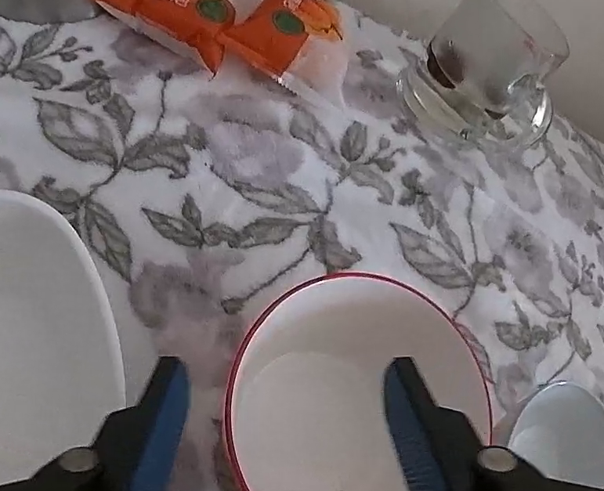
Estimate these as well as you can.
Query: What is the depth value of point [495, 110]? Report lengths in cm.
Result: About 31.4 centimeters.
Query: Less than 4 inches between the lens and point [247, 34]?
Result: no
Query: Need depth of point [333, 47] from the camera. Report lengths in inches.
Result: Approximately 11.1 inches.
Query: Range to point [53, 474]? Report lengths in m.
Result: Approximately 0.071 meters.
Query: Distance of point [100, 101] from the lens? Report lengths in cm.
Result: Around 24.0 centimeters.
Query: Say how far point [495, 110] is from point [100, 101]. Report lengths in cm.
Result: Roughly 26.0 centimeters in a straight line.
